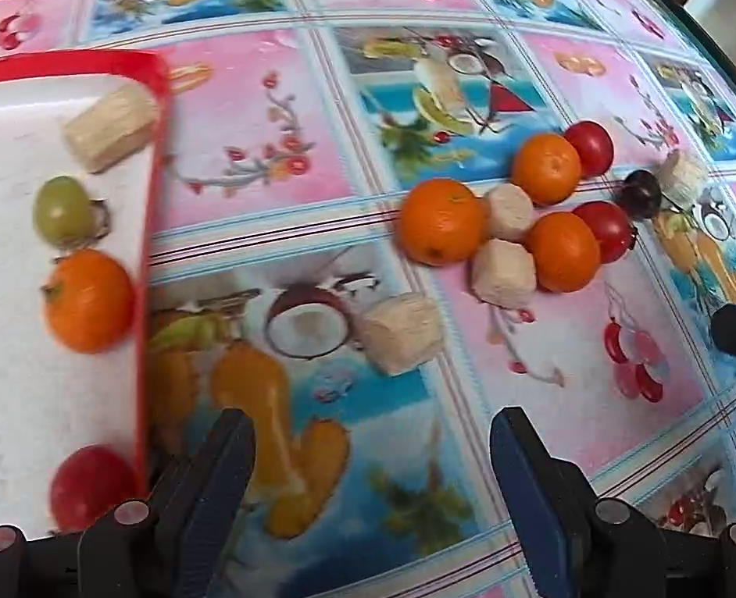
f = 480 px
depth of the surface at column 111, row 214
[centimetres] Don't use digits.
Answer: eighteen centimetres
Can you measure the surface at column 658, row 240 to the surface at column 337, row 550? [centimetres] Don't use digits.
Answer: twenty-four centimetres
depth from camera for the surface at column 434, row 80
[centimetres] Don't use digits.
Answer: twenty-six centimetres
Tell me the distance between the camera and the surface at column 391, row 229. [centimetres] Don't use digits.
Answer: twenty-one centimetres
Which is closer to the camera if you compare the surface at column 249, row 319 and the surface at column 658, row 240?
Answer: the surface at column 249, row 319
camera to the surface at column 629, row 179 distance pls
[centimetres] Don't use digits.
Answer: twenty-four centimetres
